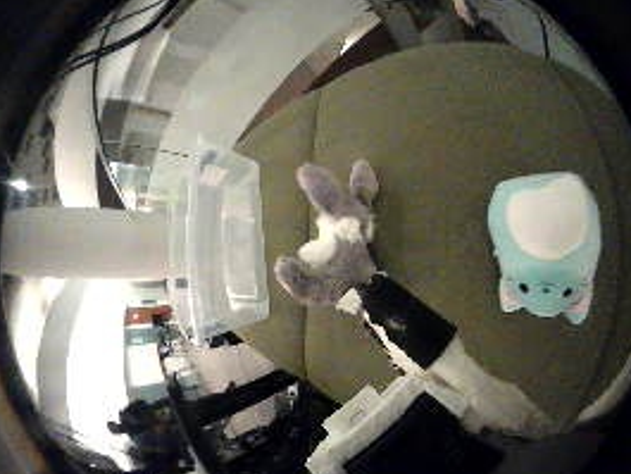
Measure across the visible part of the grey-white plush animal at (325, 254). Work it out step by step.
Real size: about 16.1 cm
Edge pixels: (324, 304), (327, 170)
Apparent size = sqrt((327 - 324)^2 + (304 - 170)^2) = 134 px
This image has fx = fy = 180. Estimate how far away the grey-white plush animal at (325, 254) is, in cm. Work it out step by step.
Distance = focal length * real size / apparent size = 180 * 16.1 / 134 = 21.6 cm
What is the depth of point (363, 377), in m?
0.264
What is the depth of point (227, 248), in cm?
33.3
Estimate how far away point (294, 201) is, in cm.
36.7
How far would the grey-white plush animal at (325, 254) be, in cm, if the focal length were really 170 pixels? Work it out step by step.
Distance = focal length * real size / apparent size = 170 * 16.1 / 134 = 20.4 cm
